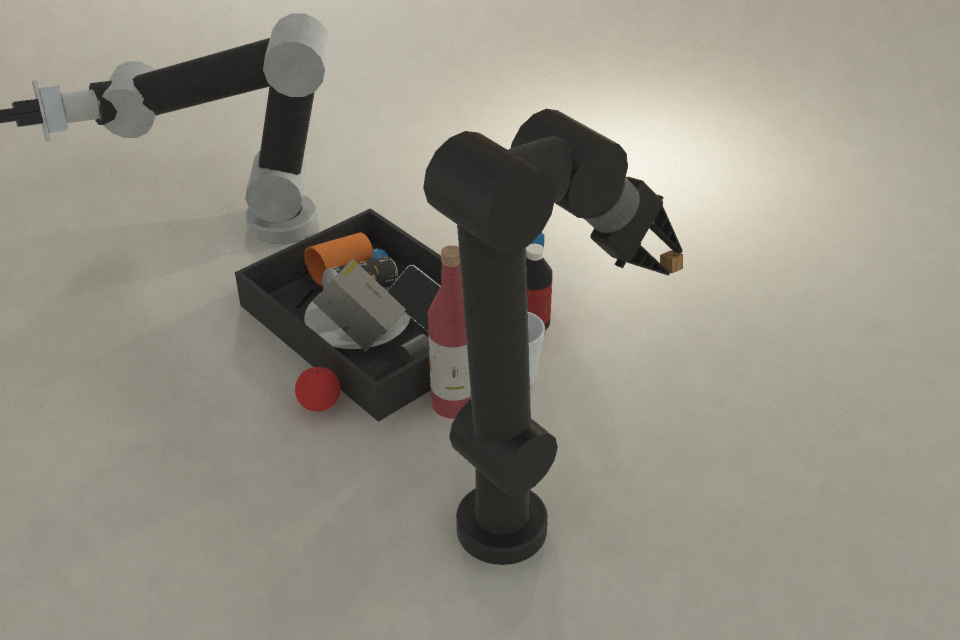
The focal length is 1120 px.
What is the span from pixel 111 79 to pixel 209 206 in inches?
11.96

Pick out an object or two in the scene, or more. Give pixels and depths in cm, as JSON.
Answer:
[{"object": "cylinder", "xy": [414, 348], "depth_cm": 186.1}, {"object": "box", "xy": [359, 305], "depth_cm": 181.6}]

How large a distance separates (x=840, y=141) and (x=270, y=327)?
132.3cm

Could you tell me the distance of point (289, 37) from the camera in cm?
191.1

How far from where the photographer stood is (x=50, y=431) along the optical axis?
176.0 cm

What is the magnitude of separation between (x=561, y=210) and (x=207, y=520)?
97.9 cm

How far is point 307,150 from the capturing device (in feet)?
7.949

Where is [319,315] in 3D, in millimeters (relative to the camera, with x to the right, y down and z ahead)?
(-282, -8, 1962)

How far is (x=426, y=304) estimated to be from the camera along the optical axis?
193.9 cm

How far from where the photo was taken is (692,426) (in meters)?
1.766

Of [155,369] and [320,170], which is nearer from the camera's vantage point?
[155,369]

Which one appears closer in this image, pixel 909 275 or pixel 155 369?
pixel 155 369

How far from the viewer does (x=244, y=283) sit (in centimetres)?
194.6

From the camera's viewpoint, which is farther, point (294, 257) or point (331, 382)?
point (294, 257)

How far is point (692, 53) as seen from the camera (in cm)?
278.2

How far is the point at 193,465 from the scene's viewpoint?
170.3 centimetres

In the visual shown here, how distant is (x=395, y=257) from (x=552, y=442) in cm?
74.0

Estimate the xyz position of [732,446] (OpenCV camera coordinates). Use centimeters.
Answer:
(39.1, 19.6, 173.2)
